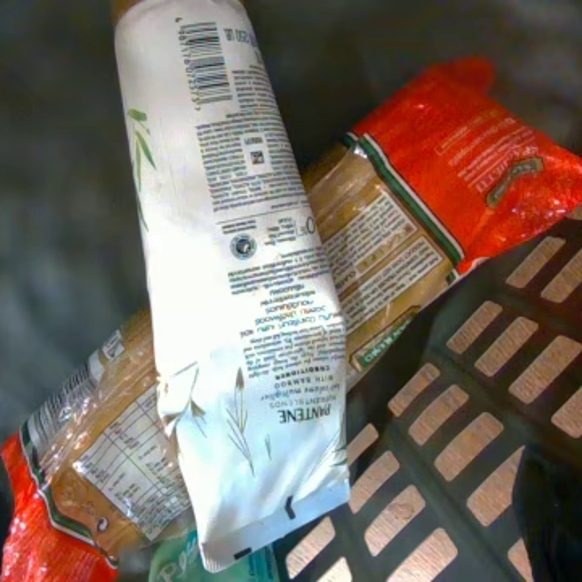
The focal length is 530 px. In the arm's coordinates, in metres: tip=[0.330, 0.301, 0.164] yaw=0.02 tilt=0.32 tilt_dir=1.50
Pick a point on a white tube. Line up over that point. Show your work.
White tube: at (235, 291)
Where the gripper would land: (256, 361)
Error right in the picture: about -0.008 m
Error up in the picture: about 0.023 m
Picture right, in the arm's axes = (cos(yaw), sin(yaw)) = (cos(0.02), sin(0.02)) = (1.000, 0.020)
Picture up, in the arm's axes = (-sin(yaw), cos(yaw)) = (-0.020, 1.000)
Move = error right * picture right + error up * picture up = -0.008 * (1.000, 0.020) + 0.023 * (-0.020, 1.000) = (-0.008, 0.023) m
Goal = tip + move = (0.330, 0.301) + (-0.008, 0.023) = (0.322, 0.324) m
Length of the move = sqrt((-0.008)^2 + 0.023^2) = 0.024 m
Lined up before moving (within 0.02 m)? 0.024 >= 0.02, so no
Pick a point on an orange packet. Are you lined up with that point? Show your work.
Orange packet: at (459, 147)
Where the gripper would land: (256, 361)
Error right in the picture: about 0.070 m
Error up in the picture: about 0.074 m
Picture right, in the arm's axes = (cos(yaw), sin(yaw)) = (cos(0.02), sin(0.02)) = (1.000, 0.020)
Picture up, in the arm's axes = (-sin(yaw), cos(yaw)) = (-0.020, 1.000)
Move = error right * picture right + error up * picture up = 0.070 * (1.000, 0.020) + 0.074 * (-0.020, 1.000) = (0.069, 0.075) m
Goal = tip + move = (0.330, 0.301) + (0.069, 0.075) = (0.399, 0.376) m
Length of the move = sqrt(0.069^2 + 0.075^2) = 0.102 m
Lined up (within 0.02 m)? 0.102 >= 0.02, so no
